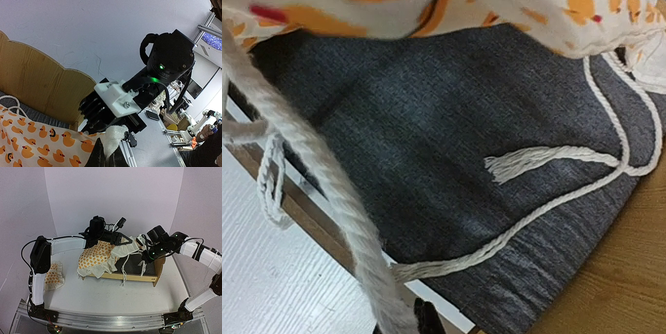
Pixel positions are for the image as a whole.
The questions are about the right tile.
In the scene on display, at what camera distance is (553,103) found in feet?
0.840

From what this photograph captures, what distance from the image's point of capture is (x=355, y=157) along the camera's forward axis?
9.01 inches

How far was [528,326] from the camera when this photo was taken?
22.7 cm

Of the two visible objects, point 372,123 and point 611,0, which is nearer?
point 611,0

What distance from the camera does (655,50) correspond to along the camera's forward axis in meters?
0.249

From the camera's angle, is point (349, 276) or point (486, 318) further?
point (349, 276)

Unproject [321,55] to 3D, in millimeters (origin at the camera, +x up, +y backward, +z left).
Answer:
(85, -234, 92)

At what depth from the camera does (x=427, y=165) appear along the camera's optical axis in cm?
23.7

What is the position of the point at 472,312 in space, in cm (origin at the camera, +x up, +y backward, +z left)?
(-10.4, -22.7, -2.2)

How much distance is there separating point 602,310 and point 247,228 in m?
0.299

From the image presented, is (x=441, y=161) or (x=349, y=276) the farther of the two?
(x=349, y=276)

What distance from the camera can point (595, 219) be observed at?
0.242 m

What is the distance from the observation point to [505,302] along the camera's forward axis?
0.227 meters

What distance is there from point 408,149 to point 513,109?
0.276 ft

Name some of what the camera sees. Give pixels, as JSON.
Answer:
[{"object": "cream cord tie", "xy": [346, 203]}]

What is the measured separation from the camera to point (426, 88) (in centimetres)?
24.3

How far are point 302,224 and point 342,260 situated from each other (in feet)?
0.107

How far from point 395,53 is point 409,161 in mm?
83
